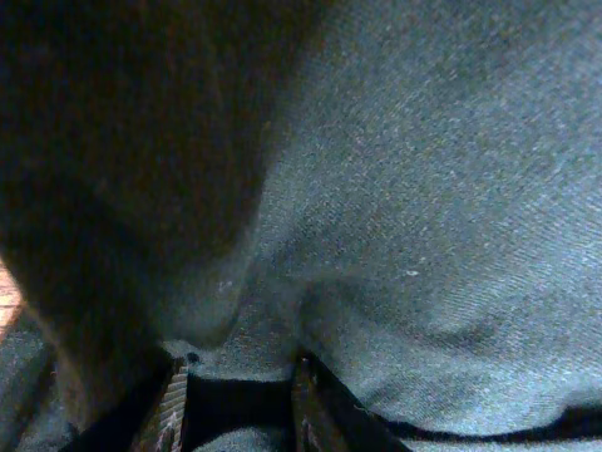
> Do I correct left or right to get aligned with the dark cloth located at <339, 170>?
Right
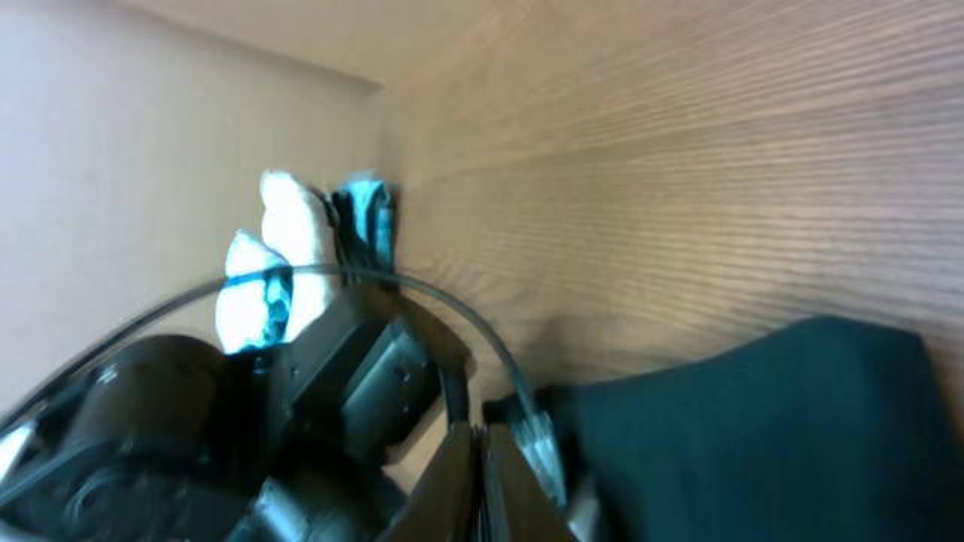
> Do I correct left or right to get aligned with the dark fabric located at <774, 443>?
Right
